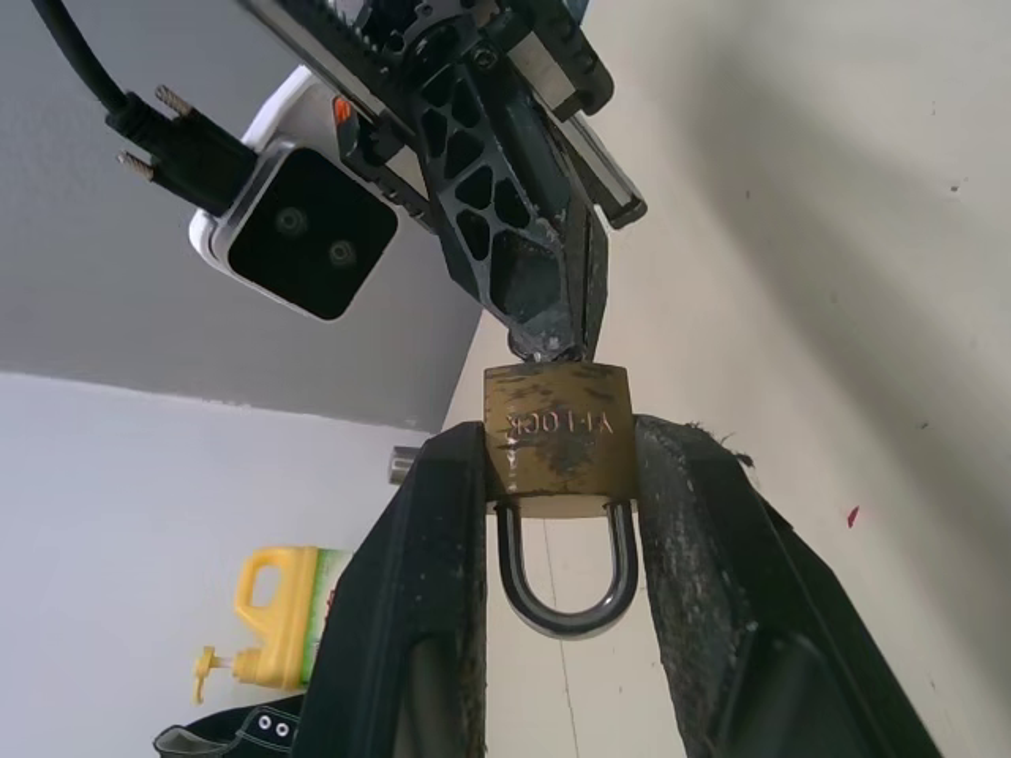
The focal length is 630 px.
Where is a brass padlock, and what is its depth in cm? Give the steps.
Location: (559, 425)
Endpoints: (558, 364), (566, 639)
Apparent size = √((566 - 558)² + (639 - 364)²) = 275 px
Real size ≈ 4.2 cm
Distance = focal length · real size / apparent size = 630 · 4.2 / 275 = 9.6 cm
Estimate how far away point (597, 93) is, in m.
0.14
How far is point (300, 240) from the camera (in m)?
0.17
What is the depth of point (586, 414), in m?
0.10
